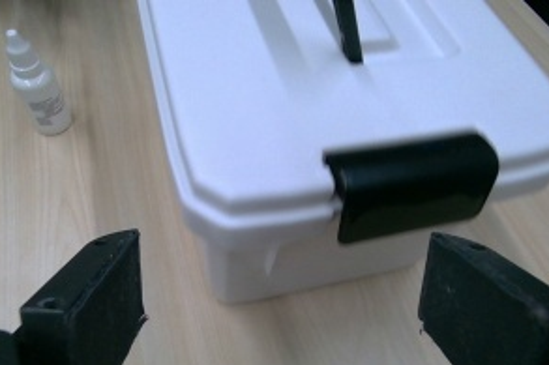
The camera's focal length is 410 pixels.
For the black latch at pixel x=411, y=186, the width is 4 centimeters.
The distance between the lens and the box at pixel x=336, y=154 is 16 centimeters.
